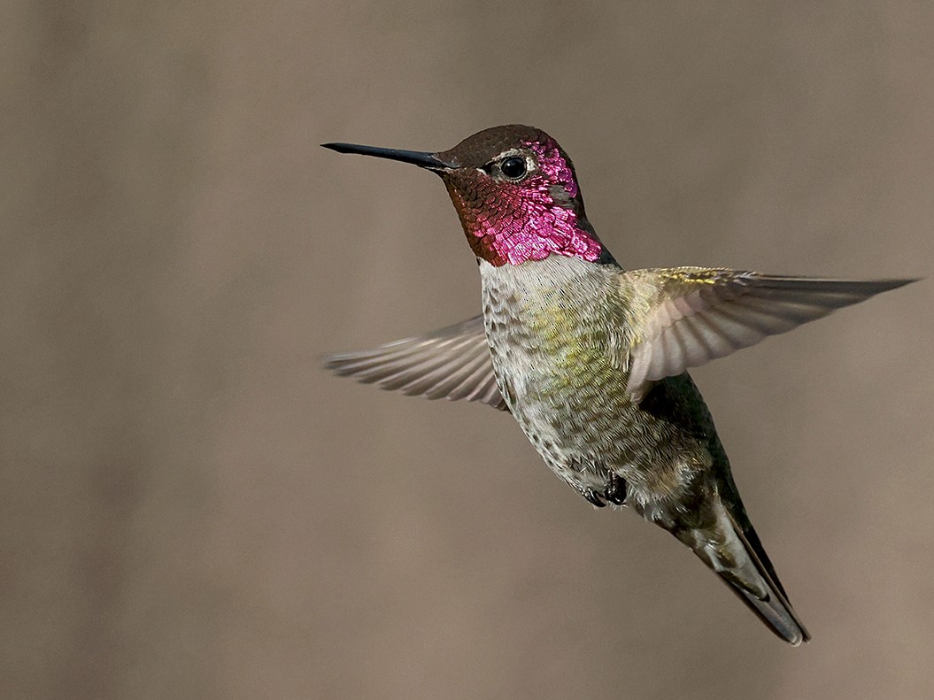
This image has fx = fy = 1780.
- How long would the hummingbird at (598, 350) be if I held it up to a ruler?
- 10.0 cm
